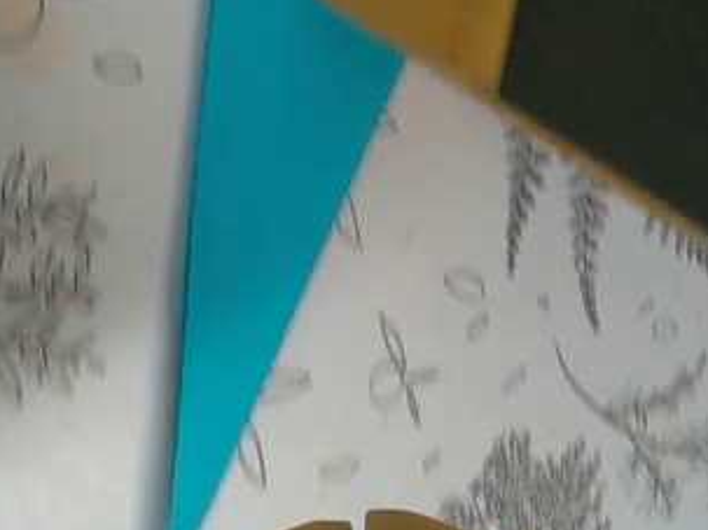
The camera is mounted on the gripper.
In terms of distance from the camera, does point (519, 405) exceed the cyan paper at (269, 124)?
yes
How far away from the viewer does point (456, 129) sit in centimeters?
14 centimeters
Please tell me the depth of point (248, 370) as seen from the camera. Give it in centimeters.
13 centimeters
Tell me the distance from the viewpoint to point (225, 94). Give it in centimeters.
12 centimeters
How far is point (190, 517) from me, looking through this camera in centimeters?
13 centimeters
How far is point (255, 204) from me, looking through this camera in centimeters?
12 centimeters
